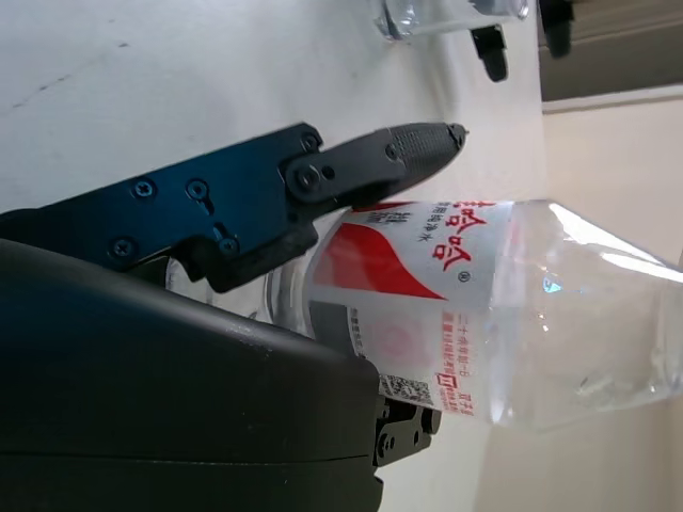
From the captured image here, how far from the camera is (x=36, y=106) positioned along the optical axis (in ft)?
0.37

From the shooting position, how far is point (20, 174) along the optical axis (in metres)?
0.11
